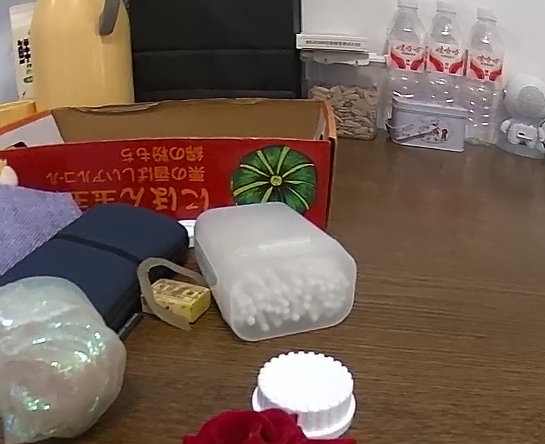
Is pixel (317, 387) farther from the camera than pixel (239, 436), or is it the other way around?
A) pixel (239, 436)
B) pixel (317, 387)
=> B
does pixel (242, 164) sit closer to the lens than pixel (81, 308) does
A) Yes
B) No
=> B
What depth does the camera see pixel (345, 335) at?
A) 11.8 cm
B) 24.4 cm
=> B
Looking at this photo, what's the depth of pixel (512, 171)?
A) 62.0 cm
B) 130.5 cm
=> A
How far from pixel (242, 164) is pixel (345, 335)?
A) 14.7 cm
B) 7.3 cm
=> A
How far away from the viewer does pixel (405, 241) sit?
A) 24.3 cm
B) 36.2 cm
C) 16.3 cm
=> B
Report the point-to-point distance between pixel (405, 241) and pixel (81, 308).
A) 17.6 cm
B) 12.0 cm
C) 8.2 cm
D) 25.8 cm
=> D
